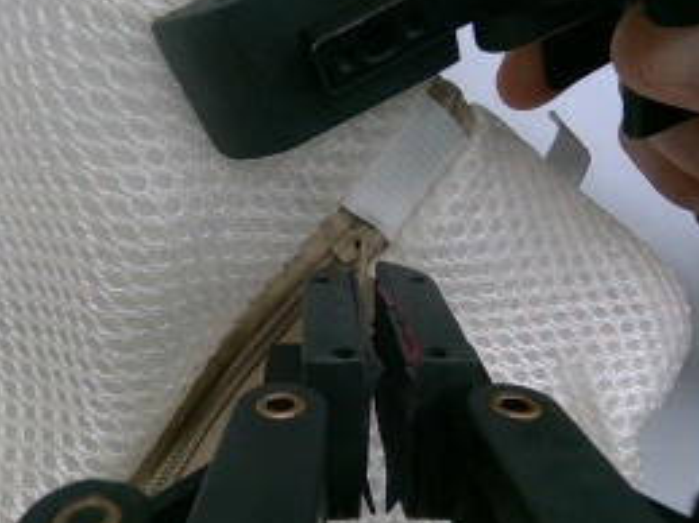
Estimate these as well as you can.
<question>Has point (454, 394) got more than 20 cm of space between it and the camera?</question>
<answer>Nope.</answer>
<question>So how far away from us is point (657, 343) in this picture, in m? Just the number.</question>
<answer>0.145</answer>
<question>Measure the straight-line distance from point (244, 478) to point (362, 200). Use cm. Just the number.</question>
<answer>8.9</answer>
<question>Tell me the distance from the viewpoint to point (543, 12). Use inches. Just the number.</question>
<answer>3.7</answer>
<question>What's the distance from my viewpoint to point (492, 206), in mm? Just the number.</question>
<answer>145</answer>
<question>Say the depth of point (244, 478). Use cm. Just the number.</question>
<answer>5.9</answer>
